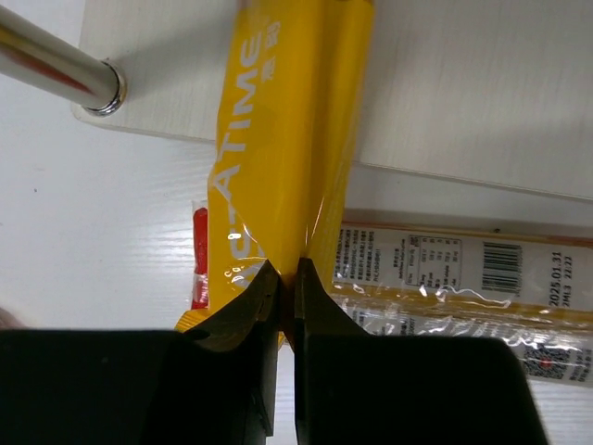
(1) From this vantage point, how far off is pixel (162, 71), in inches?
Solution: 7.5 in
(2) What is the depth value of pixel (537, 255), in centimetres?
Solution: 19.9 cm
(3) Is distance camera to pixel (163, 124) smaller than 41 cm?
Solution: yes
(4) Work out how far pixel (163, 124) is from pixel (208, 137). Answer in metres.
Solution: 0.027 m
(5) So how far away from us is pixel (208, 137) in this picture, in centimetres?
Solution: 18.7 cm
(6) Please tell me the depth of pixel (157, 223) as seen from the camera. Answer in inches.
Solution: 10.5 in
